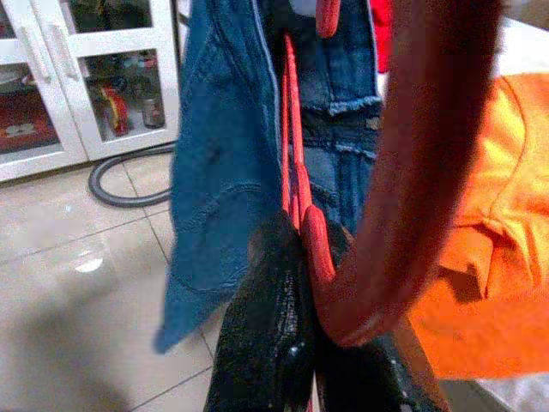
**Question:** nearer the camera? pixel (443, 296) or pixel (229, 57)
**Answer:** It's pixel (229, 57).

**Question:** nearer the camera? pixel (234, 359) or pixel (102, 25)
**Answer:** It's pixel (234, 359).

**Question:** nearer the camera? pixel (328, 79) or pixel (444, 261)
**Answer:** It's pixel (328, 79).

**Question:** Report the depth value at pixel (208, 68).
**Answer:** Roughly 0.190 meters from the viewpoint.

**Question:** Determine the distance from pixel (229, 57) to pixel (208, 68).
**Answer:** My estimate is 0.019 meters.

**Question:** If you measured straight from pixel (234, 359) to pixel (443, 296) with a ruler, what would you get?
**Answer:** roughly 0.260 meters

